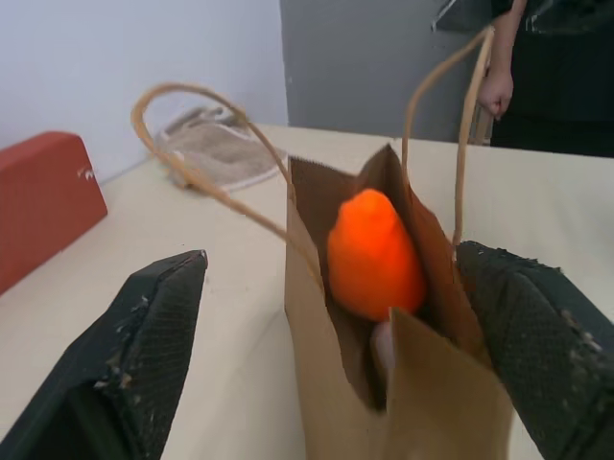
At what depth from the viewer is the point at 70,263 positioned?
17.15 inches

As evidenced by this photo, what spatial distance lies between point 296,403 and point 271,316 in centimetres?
9.0

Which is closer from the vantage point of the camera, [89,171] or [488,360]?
[488,360]

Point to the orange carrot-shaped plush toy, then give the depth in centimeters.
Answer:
(374,256), 19.2 centimeters

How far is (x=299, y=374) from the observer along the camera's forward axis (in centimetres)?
26.3

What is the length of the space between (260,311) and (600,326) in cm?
30.8

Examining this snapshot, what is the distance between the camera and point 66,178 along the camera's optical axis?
1.473ft

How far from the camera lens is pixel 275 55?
931 millimetres

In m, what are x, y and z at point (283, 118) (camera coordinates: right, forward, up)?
(-0.064, 1.030, 0.310)

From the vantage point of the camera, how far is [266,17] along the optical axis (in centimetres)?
86.5

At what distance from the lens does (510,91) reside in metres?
0.842

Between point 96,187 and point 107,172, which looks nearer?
point 96,187

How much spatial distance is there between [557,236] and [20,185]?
0.587 meters

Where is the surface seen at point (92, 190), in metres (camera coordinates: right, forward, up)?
(-0.277, 0.485, 0.054)

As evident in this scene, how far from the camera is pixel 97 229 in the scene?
491 mm

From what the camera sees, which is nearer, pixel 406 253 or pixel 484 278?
pixel 484 278

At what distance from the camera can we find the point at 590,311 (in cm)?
6.3

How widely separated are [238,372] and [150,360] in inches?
9.88
